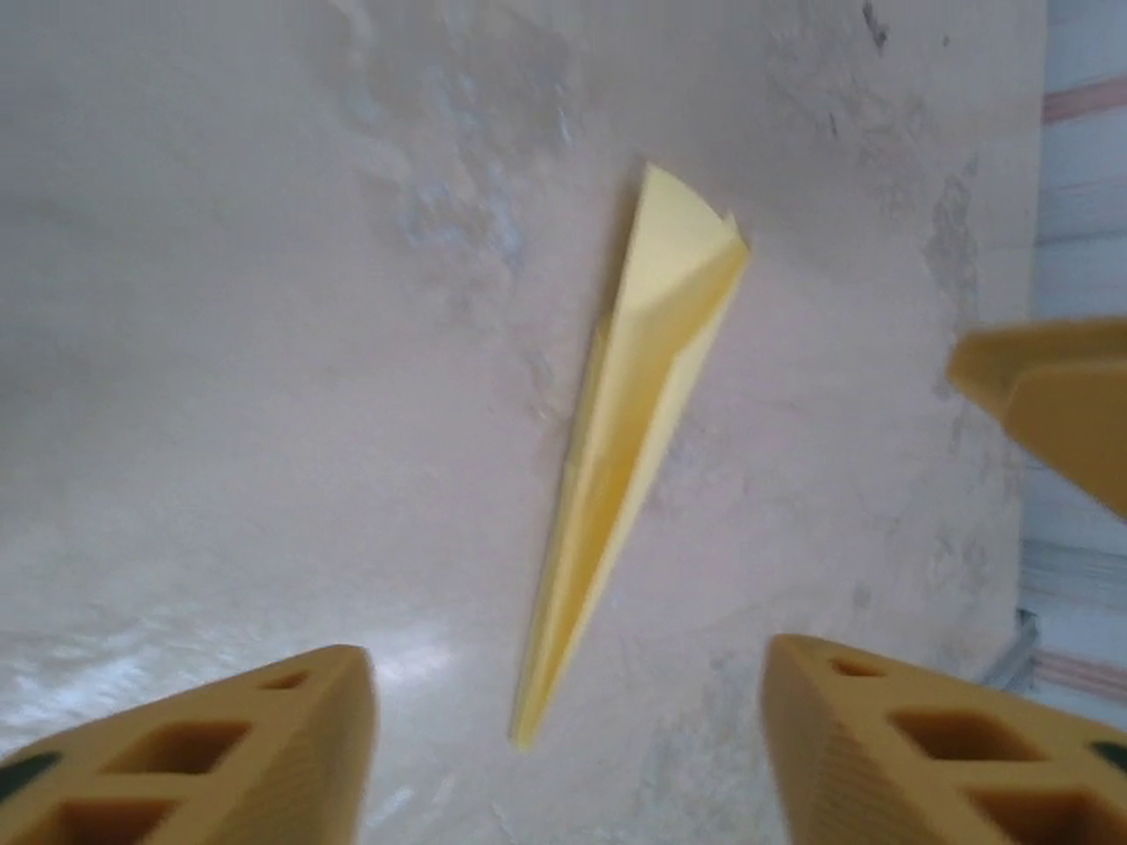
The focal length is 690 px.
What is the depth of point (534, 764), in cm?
22.8
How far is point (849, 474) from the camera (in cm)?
36.9
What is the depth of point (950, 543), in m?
0.484
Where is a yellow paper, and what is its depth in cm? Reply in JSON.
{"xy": [687, 259], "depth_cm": 26.2}
